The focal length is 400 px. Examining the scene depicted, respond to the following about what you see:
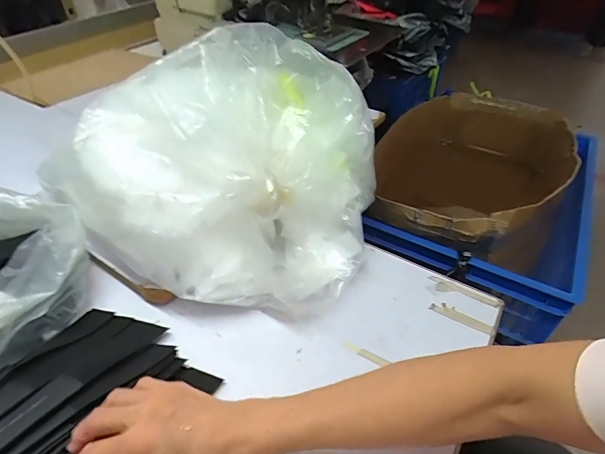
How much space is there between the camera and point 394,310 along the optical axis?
1.611 feet

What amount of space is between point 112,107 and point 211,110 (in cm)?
12.2

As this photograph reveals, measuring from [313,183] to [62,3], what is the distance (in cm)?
229.0

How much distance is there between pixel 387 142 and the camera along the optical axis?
4.921ft

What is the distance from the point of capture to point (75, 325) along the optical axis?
47.0 cm

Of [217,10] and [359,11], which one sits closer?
[217,10]

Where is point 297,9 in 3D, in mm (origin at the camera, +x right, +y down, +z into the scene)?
(-12, -546, 994)

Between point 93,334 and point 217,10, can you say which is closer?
point 93,334

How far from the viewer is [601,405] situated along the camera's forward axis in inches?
9.04

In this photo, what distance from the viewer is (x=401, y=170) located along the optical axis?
1.63 meters

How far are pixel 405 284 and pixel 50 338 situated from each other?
0.43 m

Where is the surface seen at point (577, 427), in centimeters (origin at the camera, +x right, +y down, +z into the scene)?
(17.2, 12.6, 24.9)

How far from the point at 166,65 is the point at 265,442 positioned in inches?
17.11

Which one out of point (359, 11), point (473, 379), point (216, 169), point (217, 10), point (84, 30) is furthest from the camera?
point (359, 11)

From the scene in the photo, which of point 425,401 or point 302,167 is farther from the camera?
point 302,167

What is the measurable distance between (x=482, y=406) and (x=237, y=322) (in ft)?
0.94

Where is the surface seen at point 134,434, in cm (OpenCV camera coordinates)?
(-12.3, 15.2, 29.3)

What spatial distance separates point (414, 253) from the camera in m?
1.00

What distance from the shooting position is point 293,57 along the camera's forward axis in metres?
0.53

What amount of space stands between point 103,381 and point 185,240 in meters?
0.16

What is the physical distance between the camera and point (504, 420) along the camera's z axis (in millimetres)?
287

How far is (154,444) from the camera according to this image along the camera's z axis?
293 mm

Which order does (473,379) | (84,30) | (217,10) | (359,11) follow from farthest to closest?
(359,11), (84,30), (217,10), (473,379)
